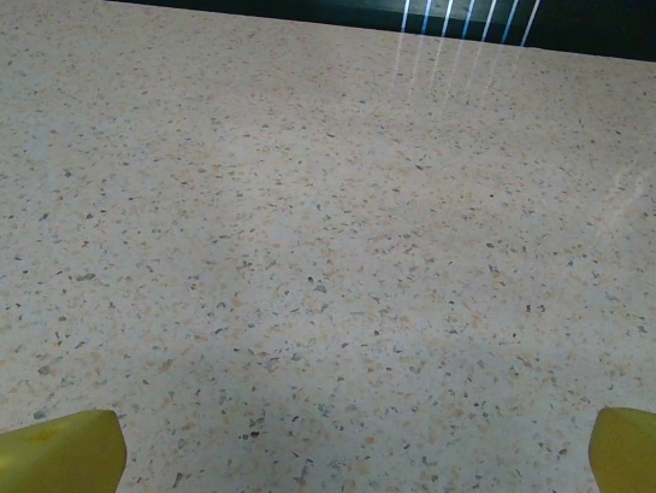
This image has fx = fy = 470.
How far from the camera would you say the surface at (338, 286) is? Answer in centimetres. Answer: That's 21.1 cm.
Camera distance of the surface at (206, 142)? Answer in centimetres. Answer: Its depth is about 27.7 cm.
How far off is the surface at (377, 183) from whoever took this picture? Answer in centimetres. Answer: Close to 26.2 cm.
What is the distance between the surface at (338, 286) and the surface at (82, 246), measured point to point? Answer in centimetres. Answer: Just about 11.8 cm.
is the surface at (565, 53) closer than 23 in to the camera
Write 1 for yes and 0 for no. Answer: 1
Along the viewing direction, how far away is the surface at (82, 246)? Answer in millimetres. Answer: 218 mm from the camera.
